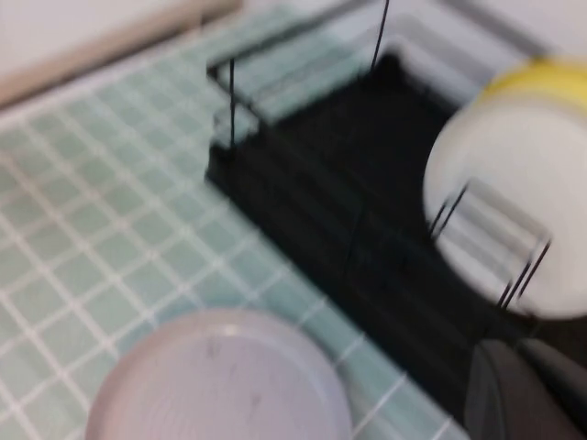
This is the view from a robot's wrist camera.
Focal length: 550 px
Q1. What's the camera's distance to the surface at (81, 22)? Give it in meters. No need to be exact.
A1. From the viewpoint of this photo, the surface at (81, 22) is 0.71 meters away.

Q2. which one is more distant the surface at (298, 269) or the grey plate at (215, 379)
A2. Seen from the camera, of the surface at (298, 269) and the grey plate at (215, 379) the further one is the surface at (298, 269).

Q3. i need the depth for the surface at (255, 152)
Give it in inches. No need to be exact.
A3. Looking through the camera, the surface at (255, 152) is about 24 inches away.

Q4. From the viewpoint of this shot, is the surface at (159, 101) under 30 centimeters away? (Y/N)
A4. N

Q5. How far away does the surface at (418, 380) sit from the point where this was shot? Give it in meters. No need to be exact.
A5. Along the camera's viewing axis, the surface at (418, 380) is 0.48 meters out.

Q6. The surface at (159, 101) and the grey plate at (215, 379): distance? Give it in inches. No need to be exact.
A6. The segment joining the surface at (159, 101) and the grey plate at (215, 379) has a length of 15 inches.

